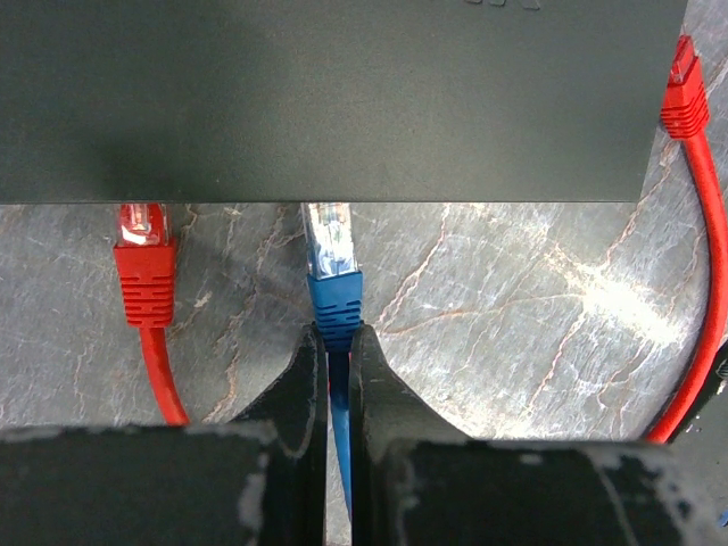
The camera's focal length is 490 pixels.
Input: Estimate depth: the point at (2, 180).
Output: approximately 3.7 inches
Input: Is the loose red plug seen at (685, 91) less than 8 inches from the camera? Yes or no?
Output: yes
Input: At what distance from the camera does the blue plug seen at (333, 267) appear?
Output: approximately 5.0 inches
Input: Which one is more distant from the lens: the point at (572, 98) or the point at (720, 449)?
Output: the point at (720, 449)
